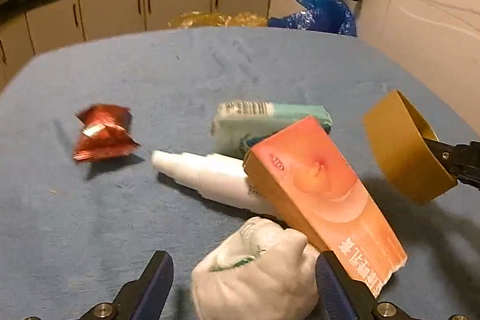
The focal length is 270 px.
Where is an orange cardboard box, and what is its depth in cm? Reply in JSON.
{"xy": [297, 167], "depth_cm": 13.4}
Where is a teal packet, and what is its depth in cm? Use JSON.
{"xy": [241, 123], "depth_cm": 15.8}
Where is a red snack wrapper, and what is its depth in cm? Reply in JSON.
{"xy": [106, 137], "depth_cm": 18.0}
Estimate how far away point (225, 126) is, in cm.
16.2
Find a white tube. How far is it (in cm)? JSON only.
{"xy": [219, 177], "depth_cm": 16.1}
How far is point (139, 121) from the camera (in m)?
0.233
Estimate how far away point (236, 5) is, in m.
1.284
